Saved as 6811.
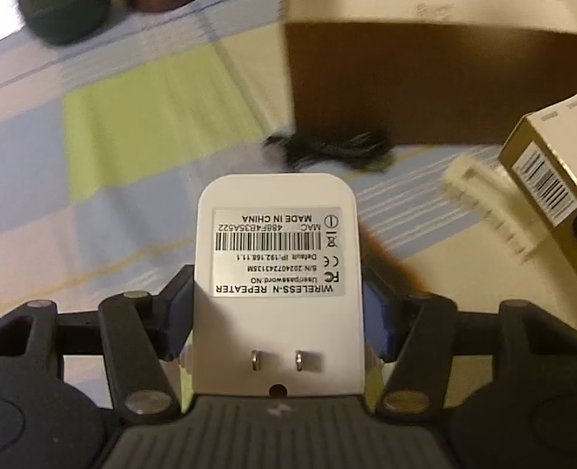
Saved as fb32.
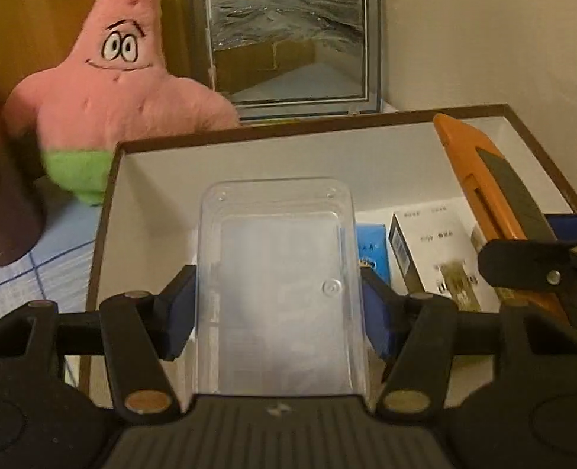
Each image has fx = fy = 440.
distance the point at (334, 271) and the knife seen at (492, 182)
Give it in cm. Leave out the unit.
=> 8.1
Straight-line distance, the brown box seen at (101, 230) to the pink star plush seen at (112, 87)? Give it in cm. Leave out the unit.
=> 15.0
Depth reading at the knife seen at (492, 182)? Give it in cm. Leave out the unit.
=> 17.1
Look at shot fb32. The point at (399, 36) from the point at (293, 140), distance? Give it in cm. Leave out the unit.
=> 24.6
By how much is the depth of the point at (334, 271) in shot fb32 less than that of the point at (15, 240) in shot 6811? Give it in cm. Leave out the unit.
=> 16.7
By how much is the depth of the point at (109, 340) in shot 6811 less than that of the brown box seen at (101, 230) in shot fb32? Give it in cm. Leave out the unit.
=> 19.1
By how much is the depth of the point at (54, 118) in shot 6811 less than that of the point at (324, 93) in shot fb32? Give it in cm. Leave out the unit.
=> 12.0
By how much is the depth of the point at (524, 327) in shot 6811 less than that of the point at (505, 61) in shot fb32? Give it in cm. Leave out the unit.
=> 29.5
